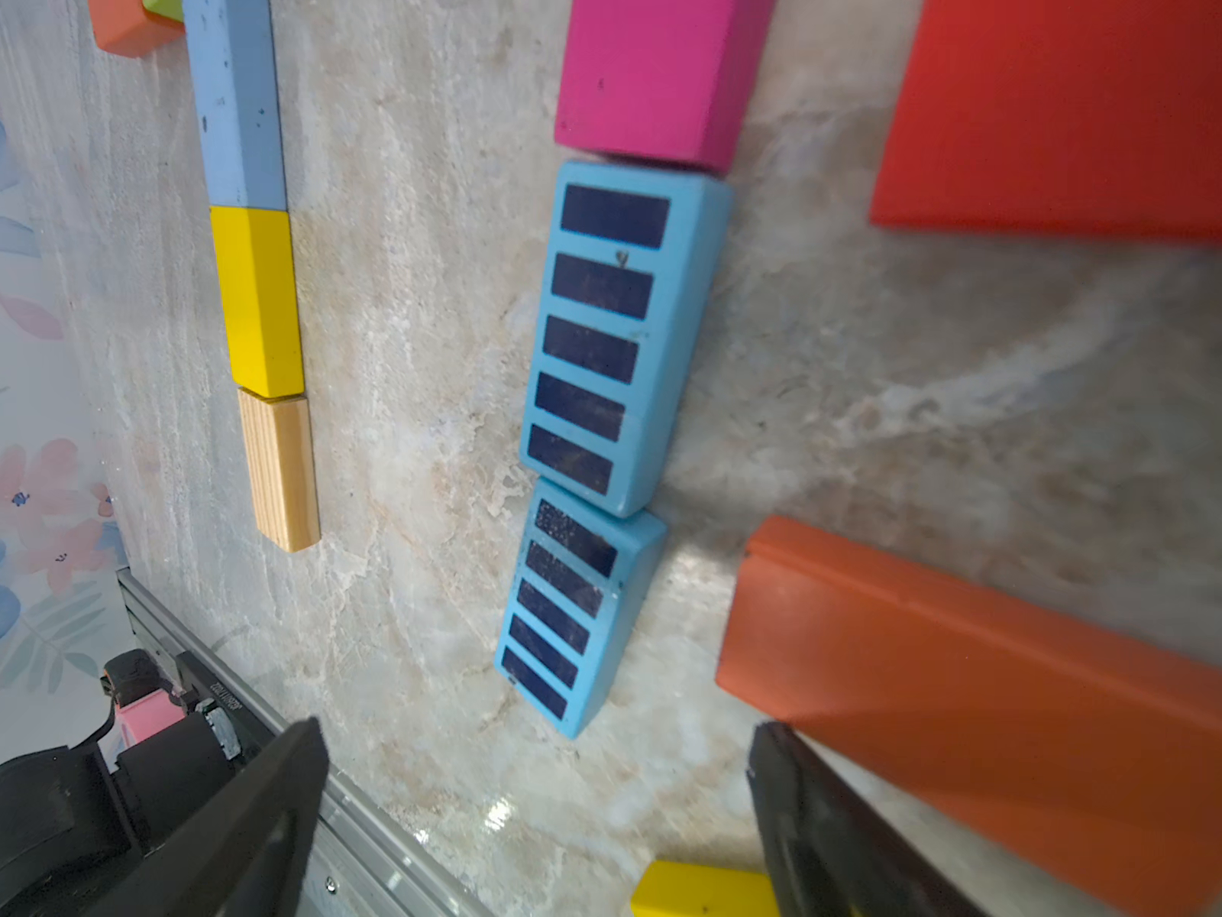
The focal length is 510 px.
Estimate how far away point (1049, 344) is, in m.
0.070
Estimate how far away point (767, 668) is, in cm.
9.0
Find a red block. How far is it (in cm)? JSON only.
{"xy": [1091, 116], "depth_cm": 5.4}
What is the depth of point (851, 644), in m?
0.080
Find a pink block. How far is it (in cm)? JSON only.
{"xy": [657, 59], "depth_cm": 7.8}
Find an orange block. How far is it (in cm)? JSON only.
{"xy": [1106, 753], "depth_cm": 6.4}
